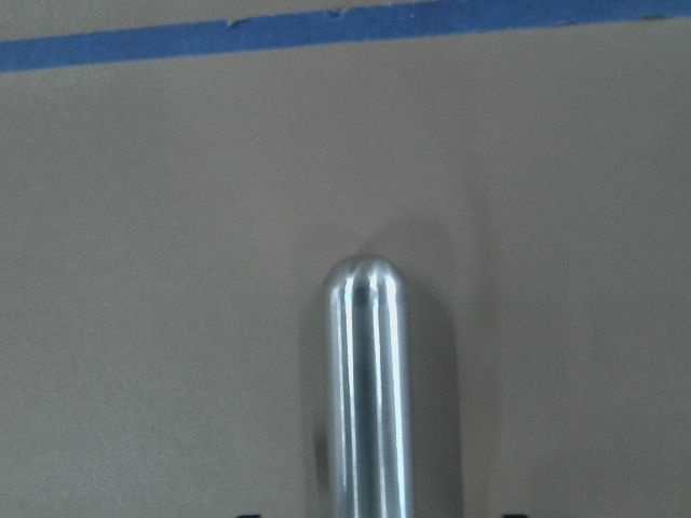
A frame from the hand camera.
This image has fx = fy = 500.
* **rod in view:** yes
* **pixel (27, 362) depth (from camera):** 6.8 inches
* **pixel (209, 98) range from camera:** 6.1 inches
